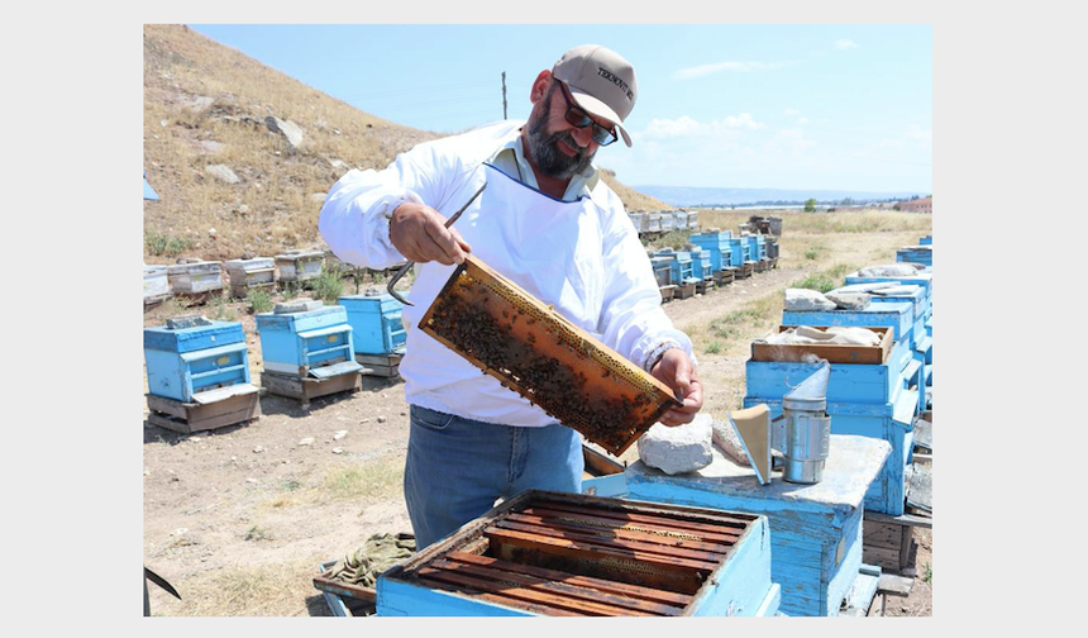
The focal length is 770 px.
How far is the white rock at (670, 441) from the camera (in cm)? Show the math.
Endpoints: (636, 445), (713, 445)
Physical size ≈ 30.6 cm
Size in the image = 713 − 636 = 77 px
Depth = focal length × physical size / size in the image = 770 × 30.6 / 77 = 306.0 cm
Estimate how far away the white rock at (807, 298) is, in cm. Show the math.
Endpoints: (783, 304), (836, 304)
Physical size ≈ 34.4 cm
Size in the image = 836 − 783 = 53 px
Depth = focal length × physical size / size in the image = 770 × 34.4 / 53 = 499.8 cm
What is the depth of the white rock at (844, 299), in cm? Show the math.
Endpoints: (825, 297), (870, 297)
Physical size ≈ 29.3 cm
Size in the image = 870 − 825 = 45 px
Depth = focal length × physical size / size in the image = 770 × 29.3 / 45 = 501.4 cm
